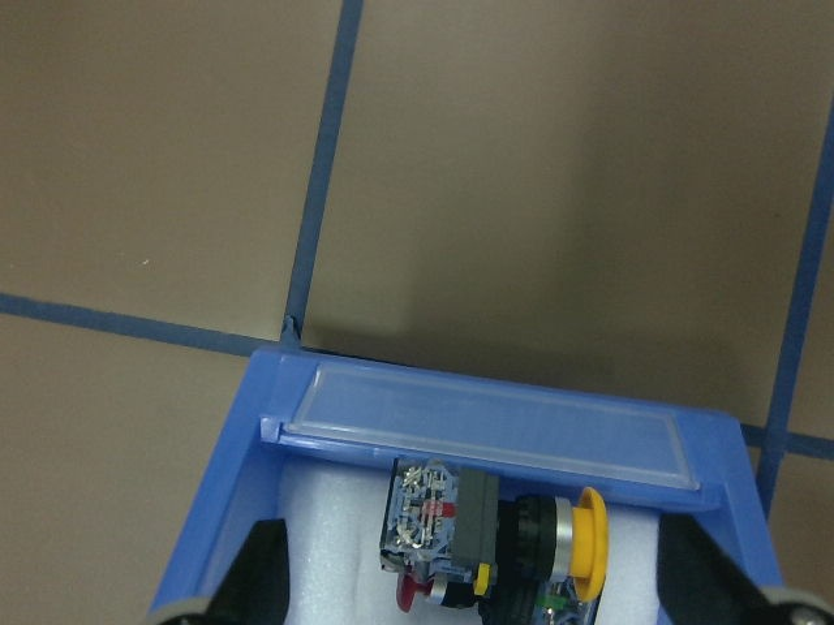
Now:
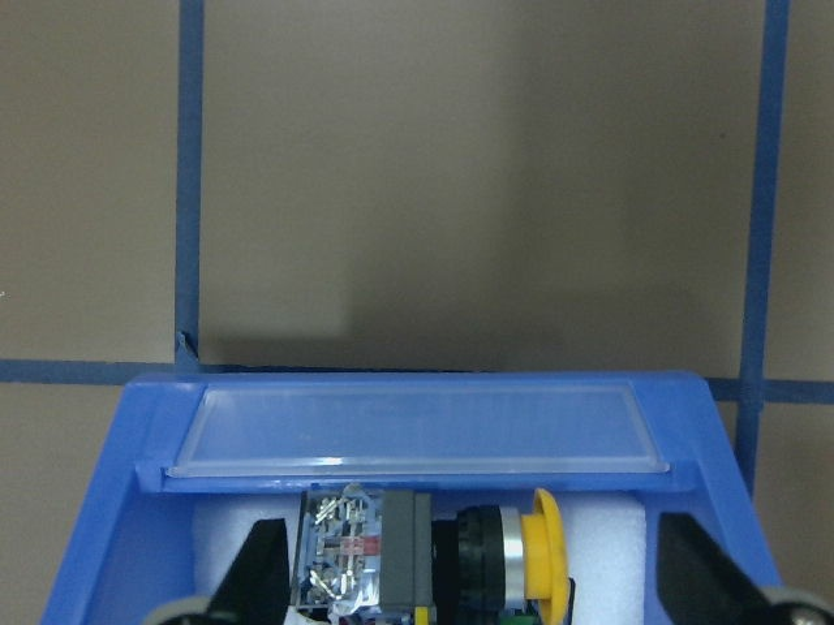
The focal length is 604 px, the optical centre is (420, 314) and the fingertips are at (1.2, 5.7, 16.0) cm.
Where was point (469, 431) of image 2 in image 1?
[533, 432]
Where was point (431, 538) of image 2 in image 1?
[497, 511]
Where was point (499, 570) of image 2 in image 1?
[551, 546]
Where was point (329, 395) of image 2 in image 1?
[421, 385]
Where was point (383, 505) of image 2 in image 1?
[459, 480]
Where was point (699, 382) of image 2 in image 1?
[732, 421]
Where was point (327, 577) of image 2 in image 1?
[410, 529]
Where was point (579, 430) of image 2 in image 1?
[625, 445]
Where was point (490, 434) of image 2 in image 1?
[550, 436]
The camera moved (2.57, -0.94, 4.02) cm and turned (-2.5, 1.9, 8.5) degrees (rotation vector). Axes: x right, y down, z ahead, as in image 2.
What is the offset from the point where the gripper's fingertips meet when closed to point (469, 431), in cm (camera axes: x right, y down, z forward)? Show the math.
Match in image 1: (533, 432)
Lens distortion: small
With the camera's turn undone = (533, 432) rotated by (2.5, -1.9, -8.5) degrees = (526, 388)
Parallax in x = 526 - 469 = 57 px
Pixels from centre = 526 - 420 = 106 px
Depth = (focal length * move right - pixels from centre * move ahead) / parallax = (604 * 2.57 - 106 * 4.02) / 57 = (1552.28 - 426.12) / 57 = 1126.16 / 57 = 19.8 cm
Right of the camera = (x - centre x) * depth / focal length = (469 - 420) * 19.8 / 604 = 1.6 cm
Down from the camera = (y - centre y) * depth / focal length = (431 - 314) * 19.8 / 604 = 3.8 cm
From the fingertips = (right, down, depth) - fingertips = (1.6, 3.8, 19.8) - (1.2, 5.7, 16.0) = (0.4, -1.9, 3.8) cm
Between the fingers? no
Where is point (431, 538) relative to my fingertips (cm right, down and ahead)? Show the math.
Match in image 1: (497, 511)
Lens distortion: small
With the camera's turn undone = (497, 511) rotated by (2.5, -1.9, -8.5) degrees = (502, 470)
Parallax in x = 502 - 431 = 71 px
Pixels from centre = 502 - 420 = 82 px
Depth = (focal length * move right - pixels from centre * move ahead) / parallax = (604 * 2.57 - 82 * 4.02) / 71 = (1552.28 - 329.64) / 71 = 1222.64 / 71 = 17.2 cm
Right of the camera = (x - centre x) * depth / focal length = (431 - 420) * 17.2 / 604 = 0.3 cm
Down from the camera = (y - centre y) * depth / focal length = (538 - 314) * 17.2 / 604 = 6.4 cm
From the fingertips = (right, down, depth) - fingertips = (0.3, 6.4, 17.2) - (1.2, 5.7, 16.0) = (-0.9, 0.7, 1.2) cm
Between the fingers? maybe
